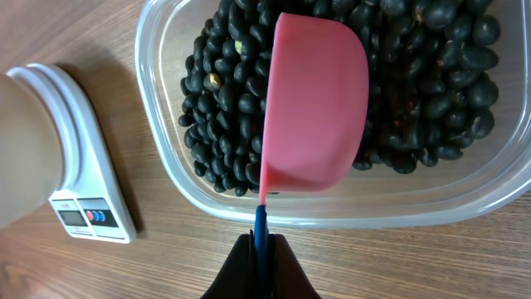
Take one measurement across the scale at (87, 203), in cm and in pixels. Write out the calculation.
True size: about 21.5 cm
Edges: (38, 64), (101, 240)
Size in pixels = sqrt((101 - 38)^2 + (240 - 64)^2) = 187 px
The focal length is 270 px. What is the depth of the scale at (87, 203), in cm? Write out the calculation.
Depth = focal length * true size / size in pixels = 270 * 21.5 / 187 = 31.0 cm
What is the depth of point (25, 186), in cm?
24.1
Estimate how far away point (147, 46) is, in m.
0.135
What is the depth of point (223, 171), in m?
0.137
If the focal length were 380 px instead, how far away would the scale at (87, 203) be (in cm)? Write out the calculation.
Depth = focal length * true size / size in pixels = 380 * 21.5 / 187 = 43.7 cm
